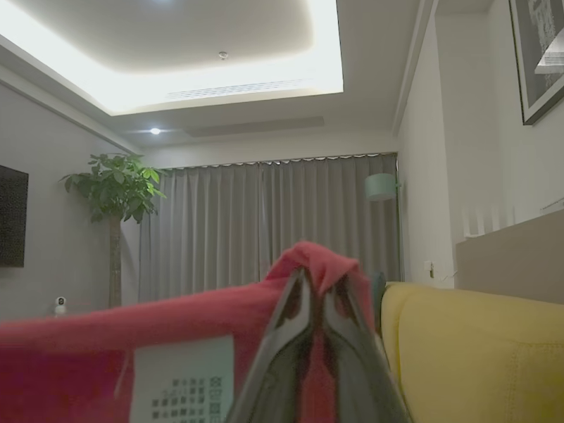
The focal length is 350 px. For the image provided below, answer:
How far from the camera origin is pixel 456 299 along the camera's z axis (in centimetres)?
83.3

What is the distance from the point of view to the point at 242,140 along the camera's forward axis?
4.357 meters

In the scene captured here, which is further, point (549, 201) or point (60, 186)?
point (60, 186)

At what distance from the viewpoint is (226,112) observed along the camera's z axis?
3804 mm

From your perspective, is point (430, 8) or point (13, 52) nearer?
point (430, 8)

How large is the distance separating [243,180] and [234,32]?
5.913 ft

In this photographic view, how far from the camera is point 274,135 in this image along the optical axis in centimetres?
427.9

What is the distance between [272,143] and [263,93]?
0.925 metres

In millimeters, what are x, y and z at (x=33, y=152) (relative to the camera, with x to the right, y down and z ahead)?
(-2042, -479, 3084)

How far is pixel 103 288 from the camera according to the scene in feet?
11.812

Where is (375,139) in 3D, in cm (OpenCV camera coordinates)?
(107.5, -82.1, 399.0)

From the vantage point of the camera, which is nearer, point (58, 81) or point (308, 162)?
point (58, 81)

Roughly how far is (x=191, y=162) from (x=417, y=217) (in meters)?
2.863

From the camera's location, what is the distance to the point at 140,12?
2.594 metres

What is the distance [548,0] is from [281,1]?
1661 millimetres

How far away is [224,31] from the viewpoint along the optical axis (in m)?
2.758

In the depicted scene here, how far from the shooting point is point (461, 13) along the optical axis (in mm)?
1986

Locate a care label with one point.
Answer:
(179,403)
